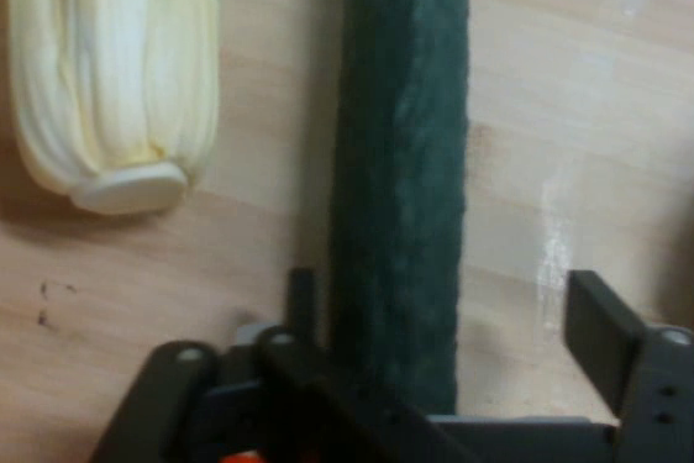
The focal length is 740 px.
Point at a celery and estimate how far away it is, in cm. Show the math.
Location: (112, 32)
Endpoints: (7, 45), (217, 36)
Size in the image = sqrt((217 - 7)**2 + (45 - 36)**2) = 210 px
Real size ~ 5.6 cm
Distance = focal length * real size / size in the image = 740 * 5.6 / 210 = 19.7 cm
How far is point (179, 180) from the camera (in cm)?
20.1
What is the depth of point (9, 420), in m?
0.202
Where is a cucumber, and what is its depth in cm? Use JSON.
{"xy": [403, 130], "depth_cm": 19.5}
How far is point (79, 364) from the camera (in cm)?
20.9
